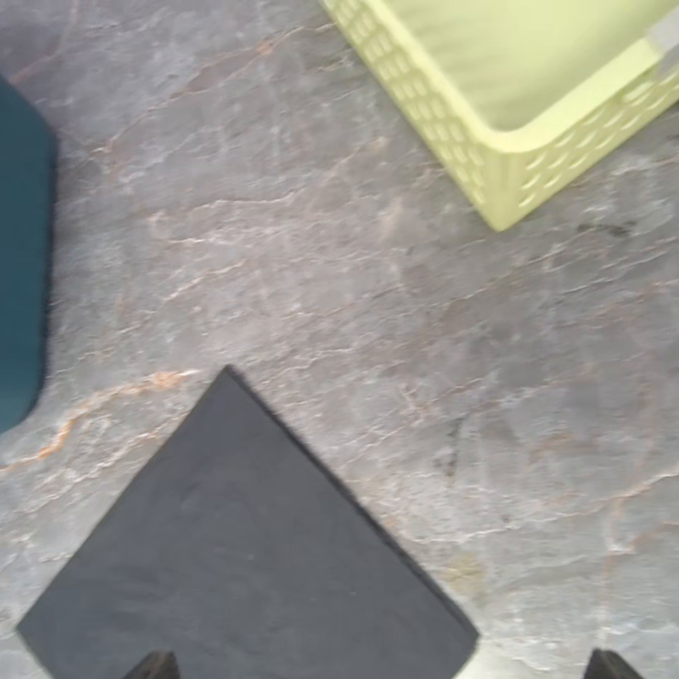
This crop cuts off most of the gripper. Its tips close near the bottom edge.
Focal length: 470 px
Left or right: where is the tub seen at [3, 256] relative to the jaws? Reply in plain English.
The tub seen at [3, 256]? left.
Give me the side offset to the black paper napkin seen at [244, 578], measured from the fingertips. Roughly is fine. Reply in plain English.
I'd say 72 mm left.
How far forward, along the gripper's axis, is the black paper napkin seen at [244, 578] from the tips of the jaws? Roughly is fine. Reply in plain English.
Around 132 mm forward.
Looking down the gripper's axis, how far ahead of the tips is the tub seen at [3, 256]? Roughly is fine. Reply in plain English.
Looks like 214 mm.
